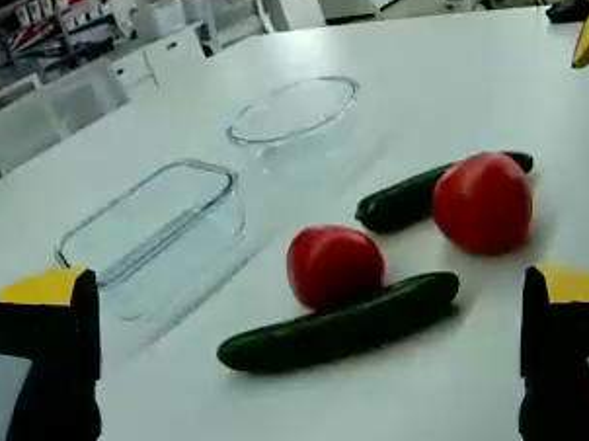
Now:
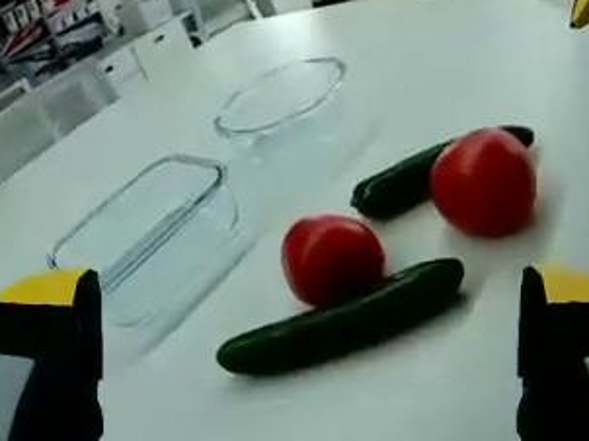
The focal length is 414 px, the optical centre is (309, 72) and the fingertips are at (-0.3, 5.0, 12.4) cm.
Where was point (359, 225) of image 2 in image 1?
[362, 236]
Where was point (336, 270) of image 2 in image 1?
[338, 277]
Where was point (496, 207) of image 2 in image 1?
[493, 227]
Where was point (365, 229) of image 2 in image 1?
[368, 240]
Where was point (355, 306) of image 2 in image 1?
[355, 311]
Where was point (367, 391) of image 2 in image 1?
[363, 392]
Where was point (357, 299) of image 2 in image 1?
[358, 305]
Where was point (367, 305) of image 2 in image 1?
[367, 311]
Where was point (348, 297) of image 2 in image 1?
[348, 302]
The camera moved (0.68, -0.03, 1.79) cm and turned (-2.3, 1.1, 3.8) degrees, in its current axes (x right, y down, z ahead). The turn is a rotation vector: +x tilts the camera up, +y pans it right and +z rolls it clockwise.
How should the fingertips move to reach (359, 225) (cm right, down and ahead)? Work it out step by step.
In image 1: (362, 236)
Lens distortion: too large to triangulate
Estimated depth ≈ 26.5 cm
Right of the camera ≈ 3.4 cm
Down from the camera ≈ 10.3 cm
From the fingertips = (right, down, depth) − fingertips = (3.4, 10.3, 26.5) − (-0.3, 5.0, 12.4) = (3.7, 5.3, 14.1) cm
Between the fingers? no
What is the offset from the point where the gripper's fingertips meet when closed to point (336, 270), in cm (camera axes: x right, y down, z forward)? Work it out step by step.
In image 1: (338, 277)
Lens distortion: too large to triangulate
Estimated depth ≈ 23.9 cm
Right of the camera ≈ 1.7 cm
Down from the camera ≈ 12.4 cm
From the fingertips = (right, down, depth) − fingertips = (1.7, 12.4, 23.9) − (-0.3, 5.0, 12.4) = (2.0, 7.4, 11.5) cm
Between the fingers? no
